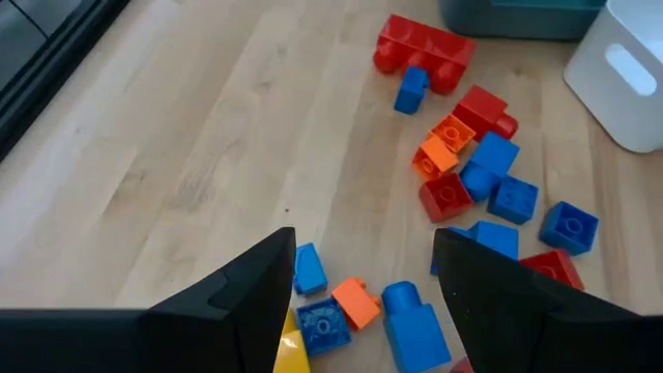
(1) Which way should I jog the tool to line it up with the long blue block seen at [420, 351], left or right?
Solution: Right.
(2) My hand camera: how far up or down to the long blue block seen at [420, 351] from my aim?
Solution: 115 mm down.
(3) How far is the long blue block seen at [420, 351] beyond where the jaws currently end, along the gripper axis?
Solution: 69 mm.
